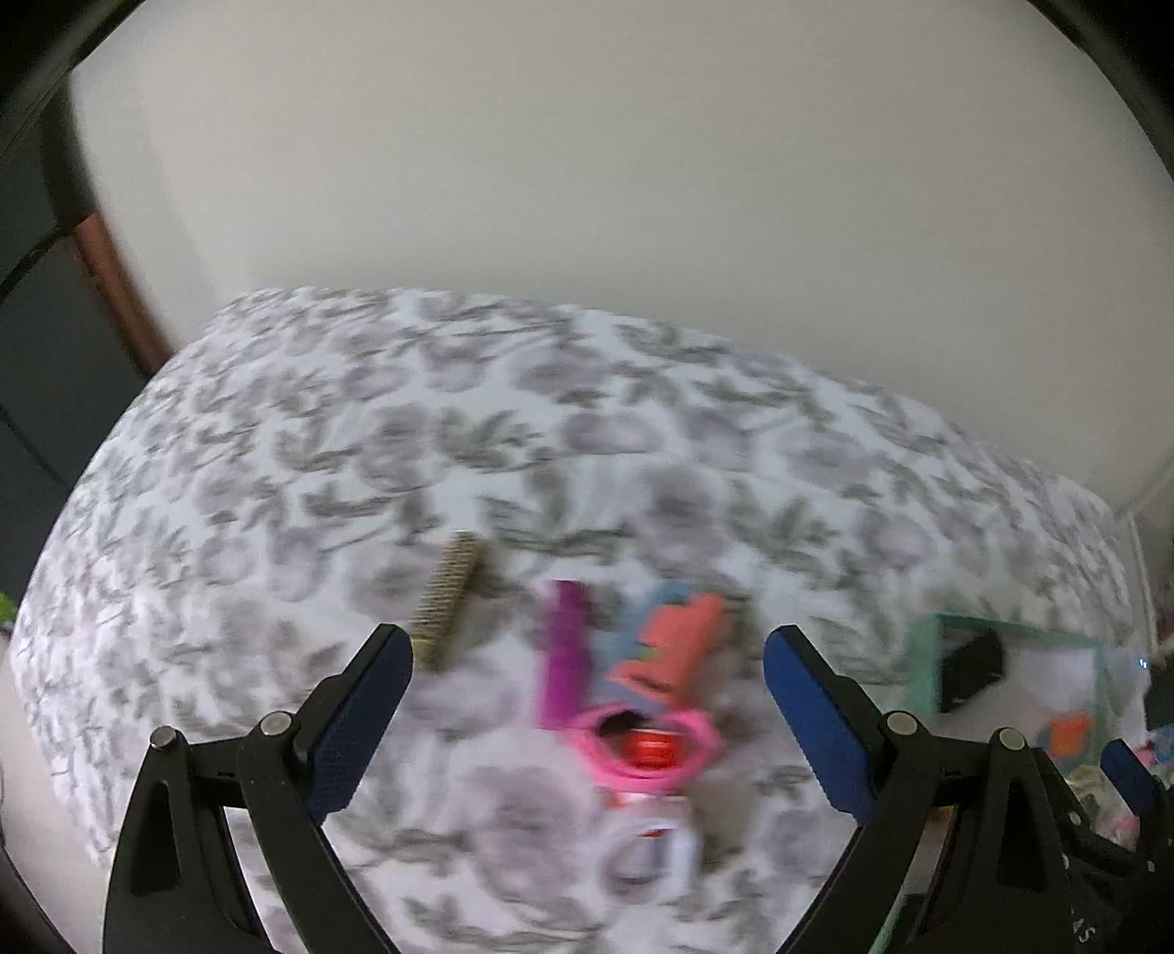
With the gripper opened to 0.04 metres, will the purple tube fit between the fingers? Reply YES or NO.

YES

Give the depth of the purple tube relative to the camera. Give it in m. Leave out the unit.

0.214

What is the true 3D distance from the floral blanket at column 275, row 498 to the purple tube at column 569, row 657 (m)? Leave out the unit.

0.247

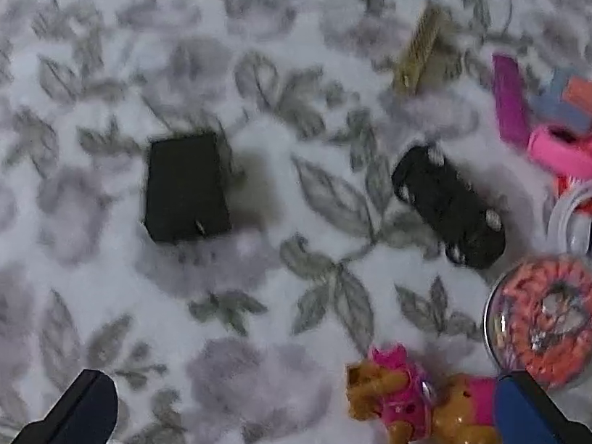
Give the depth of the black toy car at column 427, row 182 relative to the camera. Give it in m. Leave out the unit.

0.219

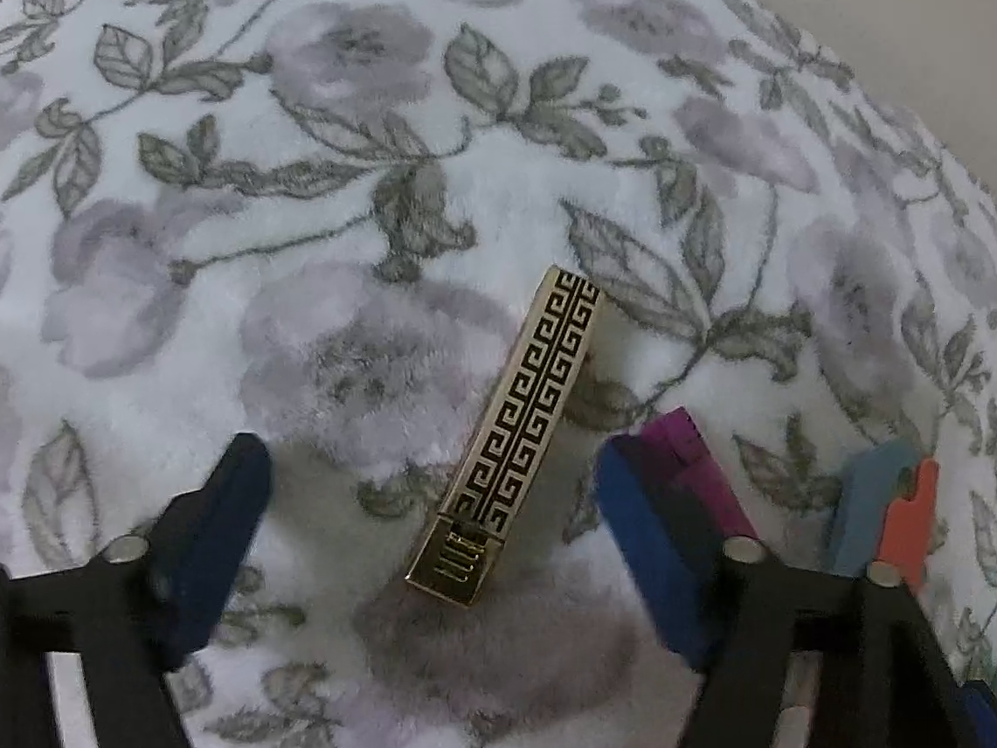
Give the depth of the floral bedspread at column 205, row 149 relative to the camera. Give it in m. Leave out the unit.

0.156

